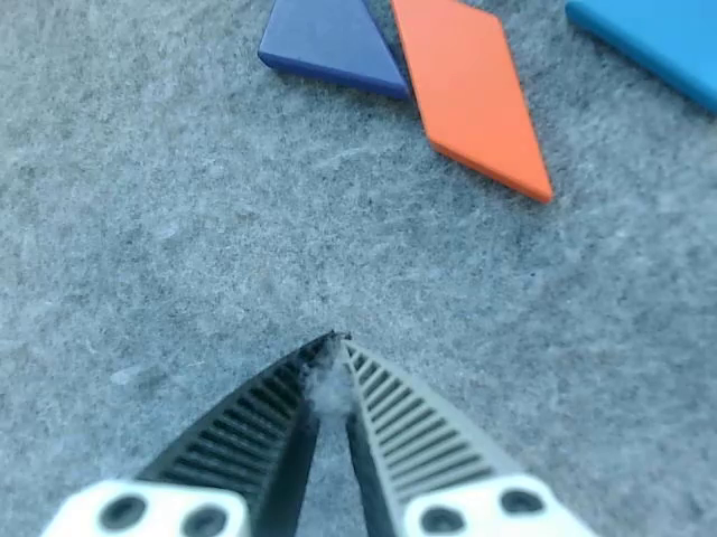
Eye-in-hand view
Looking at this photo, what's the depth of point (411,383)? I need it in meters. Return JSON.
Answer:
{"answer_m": 0.104}
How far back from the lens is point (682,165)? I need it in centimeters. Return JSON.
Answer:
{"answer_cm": 12.1}
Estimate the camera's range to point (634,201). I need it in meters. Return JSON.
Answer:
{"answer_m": 0.123}
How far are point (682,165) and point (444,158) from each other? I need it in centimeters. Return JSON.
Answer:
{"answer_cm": 5.7}
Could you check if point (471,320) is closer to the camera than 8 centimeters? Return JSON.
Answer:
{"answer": false}
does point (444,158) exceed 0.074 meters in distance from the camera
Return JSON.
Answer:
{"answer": true}
